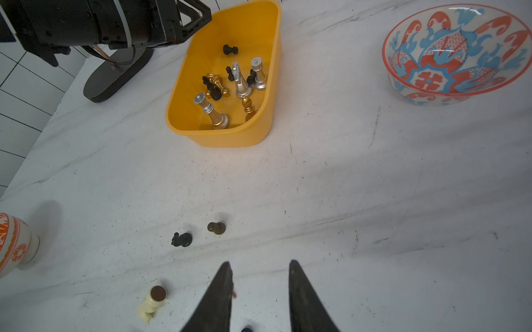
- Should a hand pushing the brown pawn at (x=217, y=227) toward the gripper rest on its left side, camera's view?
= yes
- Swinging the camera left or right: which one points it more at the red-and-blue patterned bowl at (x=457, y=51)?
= right
